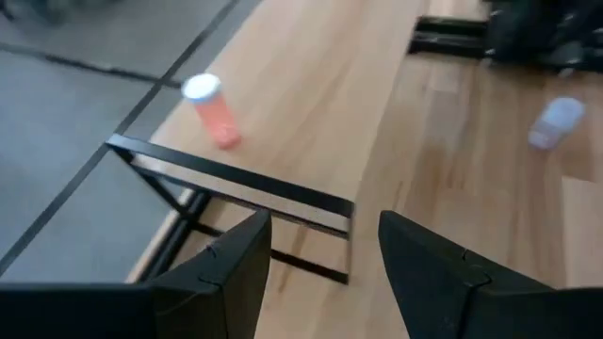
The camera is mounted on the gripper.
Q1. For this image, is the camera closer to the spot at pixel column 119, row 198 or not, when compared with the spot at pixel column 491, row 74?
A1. Nope.

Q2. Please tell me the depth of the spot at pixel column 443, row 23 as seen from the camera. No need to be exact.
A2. 0.5 m.

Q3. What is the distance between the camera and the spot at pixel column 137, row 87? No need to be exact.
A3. 1.9 m.

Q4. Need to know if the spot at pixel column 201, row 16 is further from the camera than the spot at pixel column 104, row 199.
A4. Yep.

